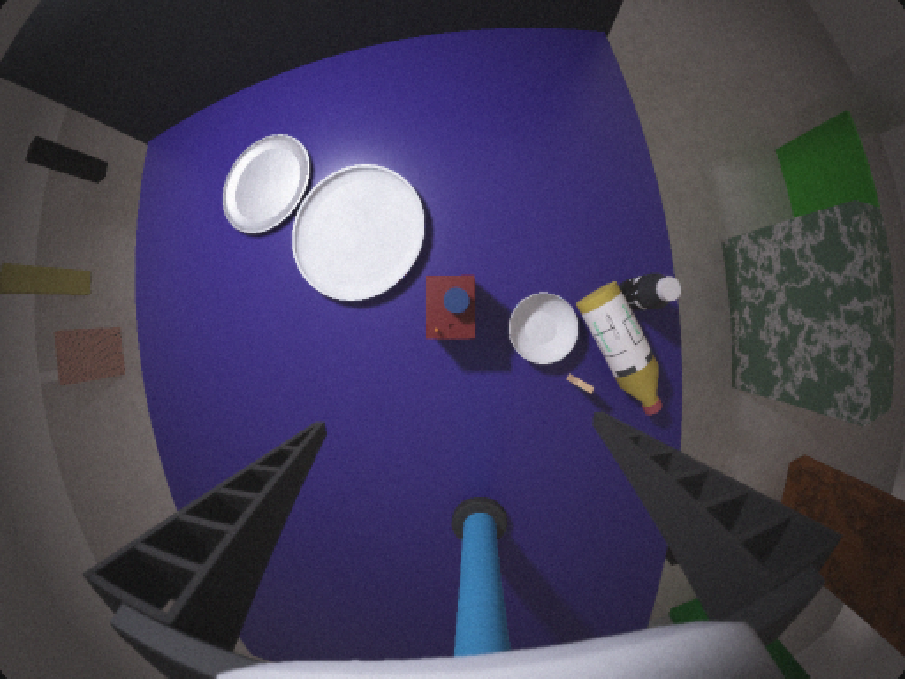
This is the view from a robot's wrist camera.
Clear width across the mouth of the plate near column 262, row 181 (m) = 0.184
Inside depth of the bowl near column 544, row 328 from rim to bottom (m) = 0.026
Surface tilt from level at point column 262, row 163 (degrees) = 1
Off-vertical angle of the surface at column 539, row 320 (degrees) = 88
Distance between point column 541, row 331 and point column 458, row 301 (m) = 0.152
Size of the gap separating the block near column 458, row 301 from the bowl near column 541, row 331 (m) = 0.046
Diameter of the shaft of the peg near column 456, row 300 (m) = 0.031
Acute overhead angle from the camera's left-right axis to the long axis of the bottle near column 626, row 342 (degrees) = 59
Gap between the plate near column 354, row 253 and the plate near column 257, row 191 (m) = 0.013
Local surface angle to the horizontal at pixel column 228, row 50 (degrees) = 90
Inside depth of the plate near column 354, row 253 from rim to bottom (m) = 0.016
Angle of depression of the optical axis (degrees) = 85
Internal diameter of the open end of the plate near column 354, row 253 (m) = 0.208
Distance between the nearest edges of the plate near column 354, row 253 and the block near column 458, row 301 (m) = 0.036
